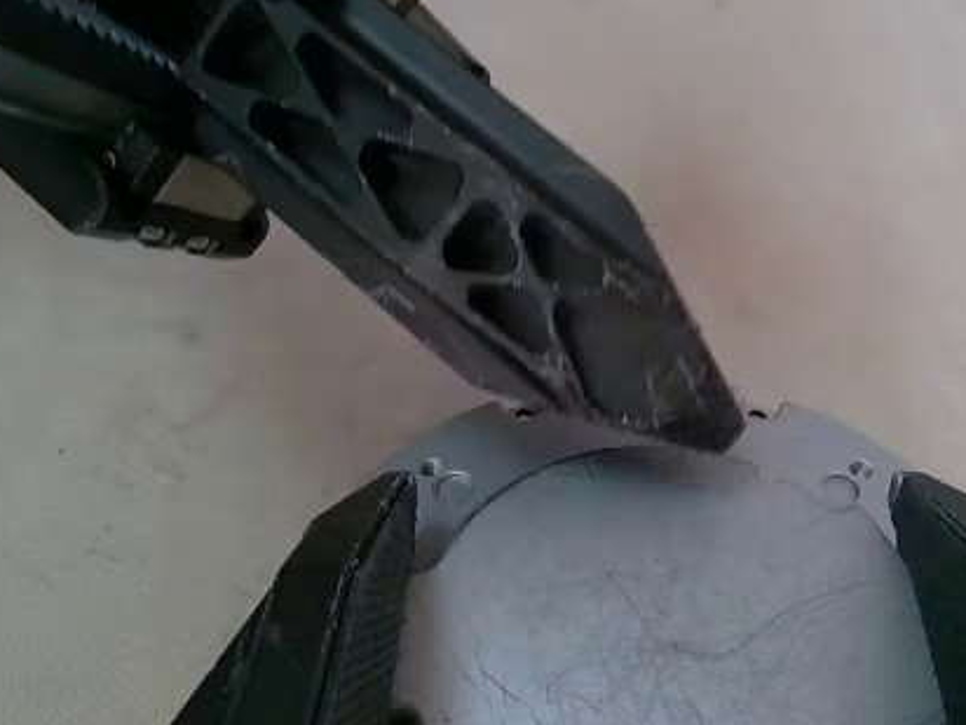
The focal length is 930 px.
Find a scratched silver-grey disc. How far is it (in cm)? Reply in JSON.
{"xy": [667, 686], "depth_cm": 9.0}
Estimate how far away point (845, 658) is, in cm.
9.1
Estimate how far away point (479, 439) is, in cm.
11.2
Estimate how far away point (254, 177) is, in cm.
10.3
